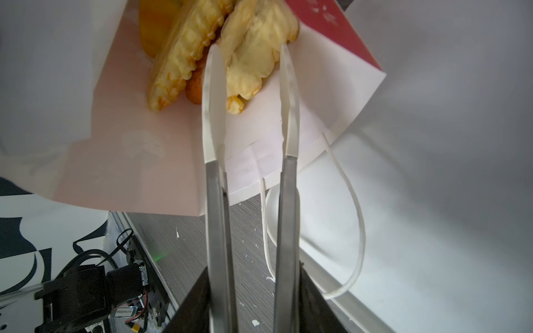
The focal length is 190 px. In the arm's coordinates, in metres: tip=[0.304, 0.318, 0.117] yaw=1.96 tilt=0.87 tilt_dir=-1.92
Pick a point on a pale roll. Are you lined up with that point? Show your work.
Pale roll: at (253, 57)
Spot straight below the gripper: (324, 233)
Error right in the image ≈ -0.033 m
Error up in the image ≈ 0.141 m
Image right, in the arm's axes = (cos(yaw), sin(yaw)) = (cos(1.96), sin(1.96)) = (-0.379, 0.925)
Image up, in the arm's axes = (-sin(yaw), cos(yaw)) = (-0.925, -0.379)
Move = error right · image right + error up · image up = -0.033 · (-0.379, 0.925) + 0.141 · (-0.925, -0.379) = (-0.118, -0.084) m
Goal = tip + move = (0.304, 0.318) + (-0.118, -0.084) = (0.186, 0.234) m
Distance to move = √((-0.118)² + (-0.084)²) = 0.145 m
Lined up (within 0.02 m)? 0.145 ≥ 0.02, so no
